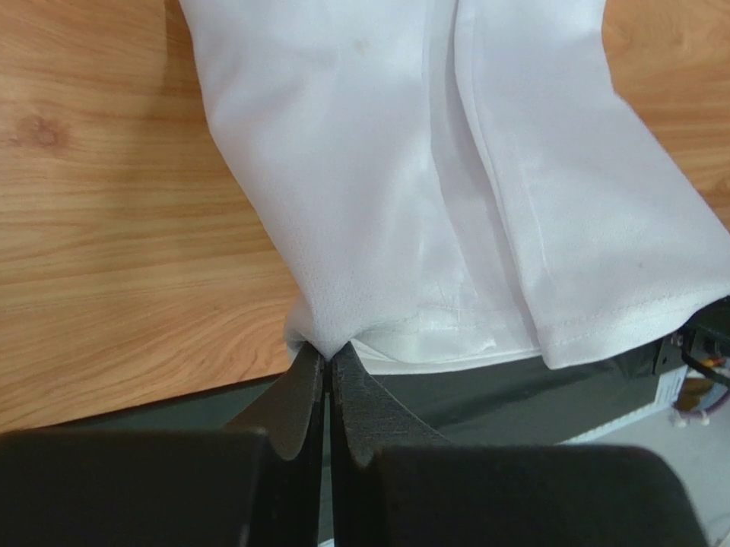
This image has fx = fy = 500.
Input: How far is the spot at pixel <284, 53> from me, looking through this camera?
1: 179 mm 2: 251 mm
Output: 1: 179 mm
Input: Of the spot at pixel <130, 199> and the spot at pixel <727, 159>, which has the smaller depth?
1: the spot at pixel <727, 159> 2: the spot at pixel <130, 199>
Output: 2: the spot at pixel <130, 199>
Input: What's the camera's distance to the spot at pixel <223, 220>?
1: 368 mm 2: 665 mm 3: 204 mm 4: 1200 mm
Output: 3: 204 mm
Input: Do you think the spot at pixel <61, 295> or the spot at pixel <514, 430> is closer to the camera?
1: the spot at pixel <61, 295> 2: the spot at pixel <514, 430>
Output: 1: the spot at pixel <61, 295>
